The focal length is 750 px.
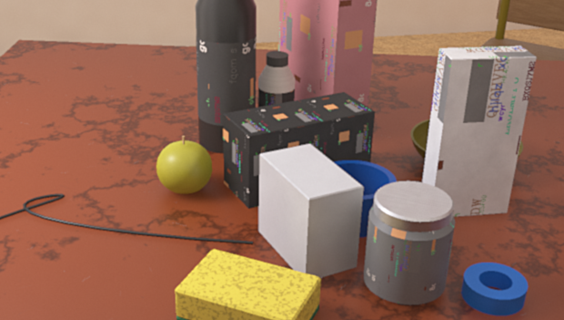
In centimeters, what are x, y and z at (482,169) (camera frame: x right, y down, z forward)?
(22.5, 1.0, 83.6)

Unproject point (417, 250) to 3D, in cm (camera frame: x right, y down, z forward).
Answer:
(12.2, 8.1, 67.4)

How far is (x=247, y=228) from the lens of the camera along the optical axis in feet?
2.712

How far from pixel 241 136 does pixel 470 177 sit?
0.857 feet

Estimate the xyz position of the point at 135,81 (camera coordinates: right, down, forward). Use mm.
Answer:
(-235, -125, 1212)

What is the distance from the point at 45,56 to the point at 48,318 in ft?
2.376

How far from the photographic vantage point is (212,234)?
81.3cm

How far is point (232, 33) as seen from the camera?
3.010 feet

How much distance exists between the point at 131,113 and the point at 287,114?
1.035 feet

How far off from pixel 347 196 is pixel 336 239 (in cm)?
4.7

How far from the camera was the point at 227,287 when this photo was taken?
66.9 centimetres

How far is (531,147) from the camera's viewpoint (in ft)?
3.391

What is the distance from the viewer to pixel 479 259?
0.783 metres

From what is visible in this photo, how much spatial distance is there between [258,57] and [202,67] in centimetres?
39.3

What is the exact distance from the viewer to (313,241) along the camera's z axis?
2.363 feet

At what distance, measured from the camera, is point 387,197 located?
698mm

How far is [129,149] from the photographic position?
99.4cm
